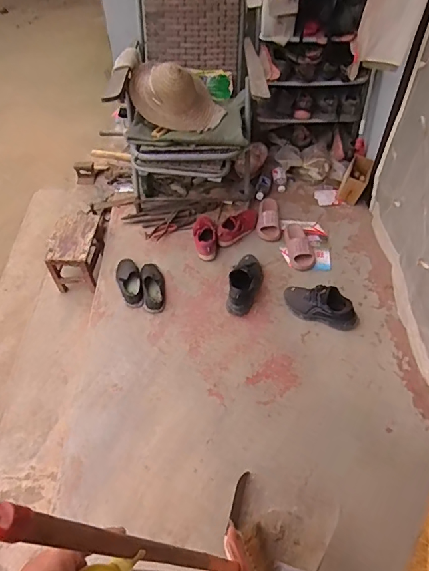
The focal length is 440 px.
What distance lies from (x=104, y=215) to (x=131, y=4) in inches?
37.08

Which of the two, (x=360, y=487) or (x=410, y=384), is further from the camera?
(x=410, y=384)

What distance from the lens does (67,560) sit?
391mm

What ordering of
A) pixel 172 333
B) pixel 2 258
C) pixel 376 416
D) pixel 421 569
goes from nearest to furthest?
pixel 421 569 < pixel 376 416 < pixel 172 333 < pixel 2 258

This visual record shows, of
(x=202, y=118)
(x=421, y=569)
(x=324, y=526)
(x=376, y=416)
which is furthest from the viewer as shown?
(x=202, y=118)

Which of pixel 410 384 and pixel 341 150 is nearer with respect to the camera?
pixel 410 384

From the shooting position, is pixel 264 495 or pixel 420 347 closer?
pixel 264 495

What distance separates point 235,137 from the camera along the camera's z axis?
1714 millimetres

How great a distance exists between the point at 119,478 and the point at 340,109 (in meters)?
1.787

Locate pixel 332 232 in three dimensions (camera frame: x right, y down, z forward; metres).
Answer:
(0.523, -0.234, 1.945)

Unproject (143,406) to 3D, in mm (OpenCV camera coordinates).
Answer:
(-229, 391, 1421)

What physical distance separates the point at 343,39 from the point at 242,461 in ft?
5.399

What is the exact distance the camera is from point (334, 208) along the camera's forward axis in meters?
2.024

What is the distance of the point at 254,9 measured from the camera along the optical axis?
1801 millimetres

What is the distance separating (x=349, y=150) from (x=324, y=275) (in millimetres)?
734

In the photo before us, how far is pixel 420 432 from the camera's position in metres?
1.341

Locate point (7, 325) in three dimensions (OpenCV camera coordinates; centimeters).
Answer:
(-95.1, 18.2, 202.2)

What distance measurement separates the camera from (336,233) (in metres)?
1.939

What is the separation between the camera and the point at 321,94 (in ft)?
6.659

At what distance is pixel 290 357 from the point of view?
5.072ft

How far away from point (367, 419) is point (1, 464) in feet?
3.980

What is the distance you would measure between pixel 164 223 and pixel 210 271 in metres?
0.335

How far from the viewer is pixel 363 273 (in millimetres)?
1782
